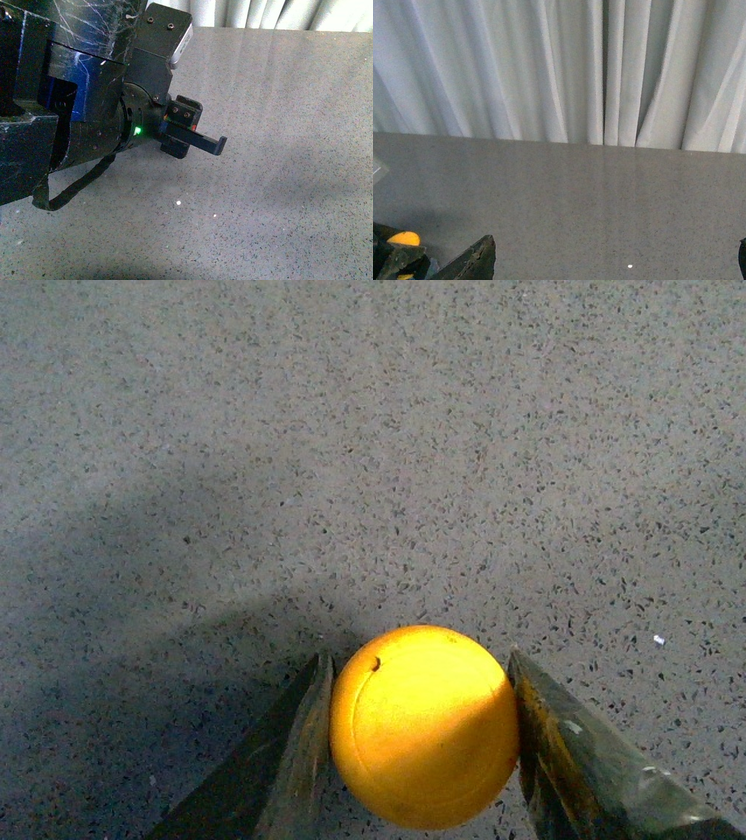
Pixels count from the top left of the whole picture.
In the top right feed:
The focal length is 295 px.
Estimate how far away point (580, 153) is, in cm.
68.0
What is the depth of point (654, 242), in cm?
43.3
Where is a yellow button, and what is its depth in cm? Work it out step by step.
Pixel: (405, 238)
Endpoints: (390, 236), (420, 239)
Apparent span = √((420 - 390)² + (239 - 236)²) = 30 px
True span ≈ 3.3 cm
Distance from the camera = focal length · true span / apparent span = 295 · 3.3 / 30 = 32.5 cm
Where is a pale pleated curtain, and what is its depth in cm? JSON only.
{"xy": [601, 72], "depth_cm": 60.2}
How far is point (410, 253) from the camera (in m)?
0.327
